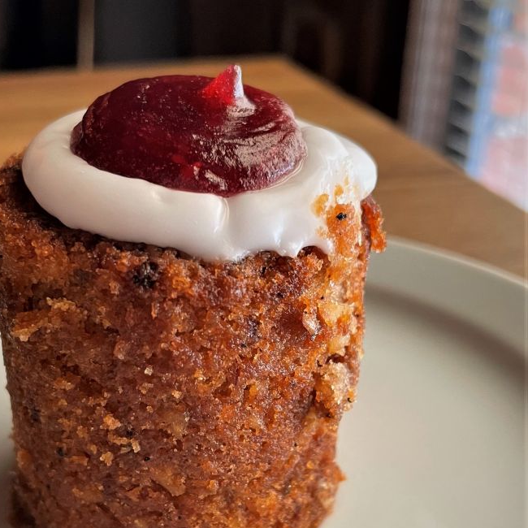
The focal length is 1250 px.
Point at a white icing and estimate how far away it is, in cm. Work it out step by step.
Position in the image: (192, 210)
Edge pixels: (32, 193), (358, 203)
Span in pixels = √((358 - 32)² + (203 - 193)²) = 326 px
Real span ≈ 4.6 cm
Distance from the camera = focal length · real span / span in pixels = 1250 · 4.6 / 326 = 17.6 cm
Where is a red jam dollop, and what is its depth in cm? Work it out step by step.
Position in the image: (192, 133)
Edge pixels: (74, 128), (305, 143)
Span in pixels = √((305 - 74)² + (143 - 128)²) = 231 px
Real span ≈ 3.4 cm
Distance from the camera = focal length · real span / span in pixels = 1250 · 3.4 / 231 = 18.4 cm
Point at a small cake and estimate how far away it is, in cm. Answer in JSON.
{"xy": [179, 326], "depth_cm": 17.9}
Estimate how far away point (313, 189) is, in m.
0.180
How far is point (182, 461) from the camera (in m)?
0.191
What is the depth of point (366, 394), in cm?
24.6
